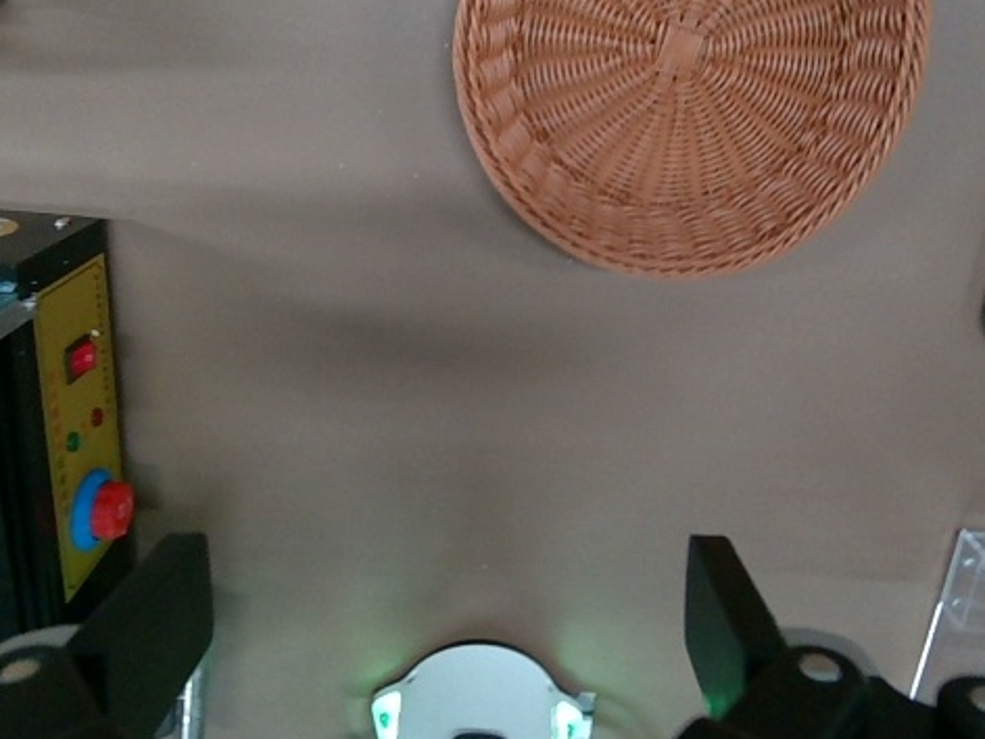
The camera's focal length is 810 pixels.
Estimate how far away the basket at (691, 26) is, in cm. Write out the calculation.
True size ≈ 29.2 cm
Opposite edges: (455, 31), (927, 31)
Size in pixels = 927 - 455 = 472 px
Depth = focal length × true size / size in pixels = 810 × 29.2 / 472 = 50.1 cm
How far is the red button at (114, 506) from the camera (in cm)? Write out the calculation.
True size ≈ 4.1 cm
Opposite edges: (103, 539), (123, 482)
Size in pixels = √((123 - 103)² + (539 - 482)²) = 60 px
Depth = focal length × true size / size in pixels = 810 × 4.1 / 60 = 55.3 cm
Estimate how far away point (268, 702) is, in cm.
73.5
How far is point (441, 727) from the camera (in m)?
0.639
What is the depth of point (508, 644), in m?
0.717
